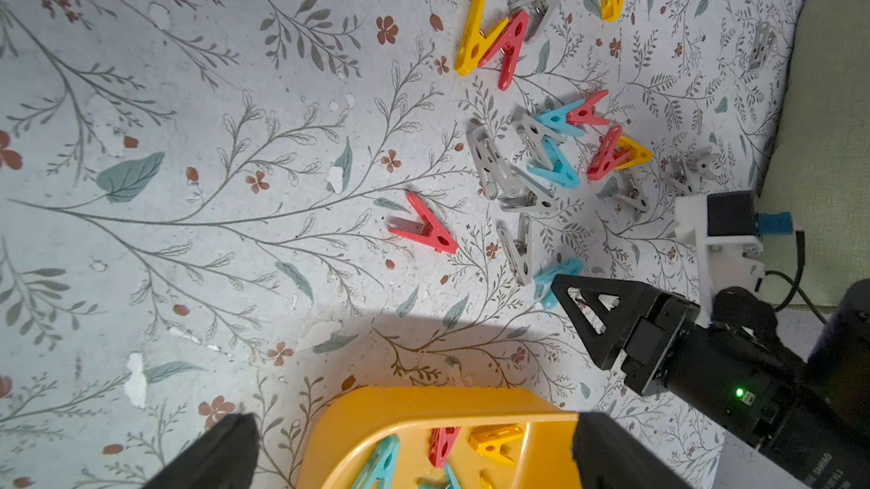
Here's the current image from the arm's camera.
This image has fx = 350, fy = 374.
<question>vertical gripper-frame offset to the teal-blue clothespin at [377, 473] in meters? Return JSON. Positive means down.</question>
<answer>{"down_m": 0.171}</answer>
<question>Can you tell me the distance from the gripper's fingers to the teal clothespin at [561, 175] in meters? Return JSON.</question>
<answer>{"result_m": 0.266}</answer>
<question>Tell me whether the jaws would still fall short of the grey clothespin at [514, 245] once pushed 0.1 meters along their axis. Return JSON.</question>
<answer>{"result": true}</answer>
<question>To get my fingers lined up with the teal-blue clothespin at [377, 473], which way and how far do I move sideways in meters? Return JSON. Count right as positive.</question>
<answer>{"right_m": -0.034}</answer>
